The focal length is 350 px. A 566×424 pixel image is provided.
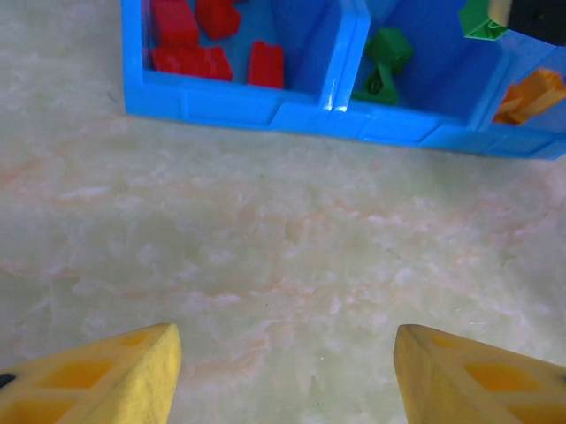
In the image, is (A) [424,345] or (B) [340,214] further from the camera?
(B) [340,214]

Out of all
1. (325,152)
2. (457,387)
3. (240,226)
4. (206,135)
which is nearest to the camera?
(457,387)

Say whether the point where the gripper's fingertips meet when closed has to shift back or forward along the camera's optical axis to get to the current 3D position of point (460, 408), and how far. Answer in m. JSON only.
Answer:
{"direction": "back", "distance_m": 0.035}

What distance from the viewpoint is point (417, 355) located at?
7.8 centimetres

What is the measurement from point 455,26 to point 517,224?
0.715 ft

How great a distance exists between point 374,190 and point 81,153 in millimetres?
247

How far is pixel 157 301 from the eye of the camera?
0.227 meters

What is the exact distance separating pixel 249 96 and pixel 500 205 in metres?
0.301

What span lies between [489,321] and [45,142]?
1.273 ft

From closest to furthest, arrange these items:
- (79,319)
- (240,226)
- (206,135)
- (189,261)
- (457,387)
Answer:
(457,387) → (79,319) → (189,261) → (240,226) → (206,135)

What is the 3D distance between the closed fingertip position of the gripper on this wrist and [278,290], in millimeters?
164

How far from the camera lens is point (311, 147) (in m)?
0.327

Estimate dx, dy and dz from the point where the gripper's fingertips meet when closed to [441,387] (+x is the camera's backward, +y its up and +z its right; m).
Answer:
(0.028, -0.004, 0.030)

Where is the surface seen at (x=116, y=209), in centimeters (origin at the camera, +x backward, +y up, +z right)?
(-24.4, 0.1, -11.8)

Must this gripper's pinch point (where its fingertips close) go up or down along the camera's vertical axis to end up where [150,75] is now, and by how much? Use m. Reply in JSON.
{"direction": "up", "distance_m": 0.122}

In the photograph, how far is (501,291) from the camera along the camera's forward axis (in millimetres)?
325

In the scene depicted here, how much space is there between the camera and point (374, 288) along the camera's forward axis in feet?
0.928

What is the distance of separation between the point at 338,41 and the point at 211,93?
0.322 ft

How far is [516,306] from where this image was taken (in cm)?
32.2

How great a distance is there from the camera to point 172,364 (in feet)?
0.290

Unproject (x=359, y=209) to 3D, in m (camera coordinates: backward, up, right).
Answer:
(-0.313, 0.002, 0.069)

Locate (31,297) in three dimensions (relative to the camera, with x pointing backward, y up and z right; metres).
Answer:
(-0.206, -0.051, -0.151)

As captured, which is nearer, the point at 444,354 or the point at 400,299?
the point at 444,354

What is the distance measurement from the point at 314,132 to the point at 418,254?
144mm

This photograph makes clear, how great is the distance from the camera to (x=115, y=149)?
26.4 centimetres

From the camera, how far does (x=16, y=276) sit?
208 millimetres

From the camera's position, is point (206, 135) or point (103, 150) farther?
point (206, 135)
